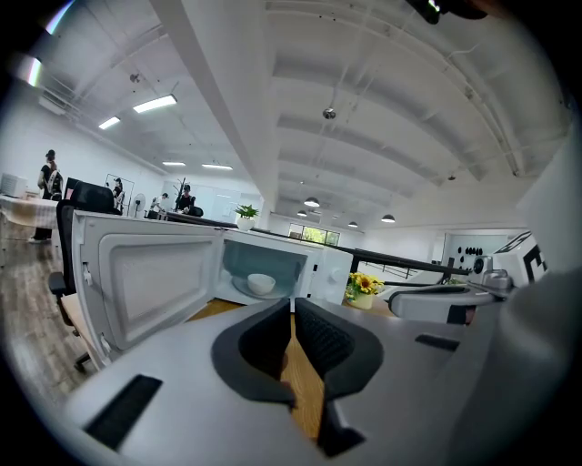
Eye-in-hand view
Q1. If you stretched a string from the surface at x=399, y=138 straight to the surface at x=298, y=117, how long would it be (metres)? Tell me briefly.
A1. ~2.4 m

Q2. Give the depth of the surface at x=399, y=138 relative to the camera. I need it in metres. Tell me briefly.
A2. The depth is 2.3 m.

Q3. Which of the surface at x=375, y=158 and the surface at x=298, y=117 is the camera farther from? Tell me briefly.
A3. Looks like the surface at x=375, y=158.

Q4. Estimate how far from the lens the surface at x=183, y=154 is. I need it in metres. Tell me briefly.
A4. Somewhere near 3.8 m.

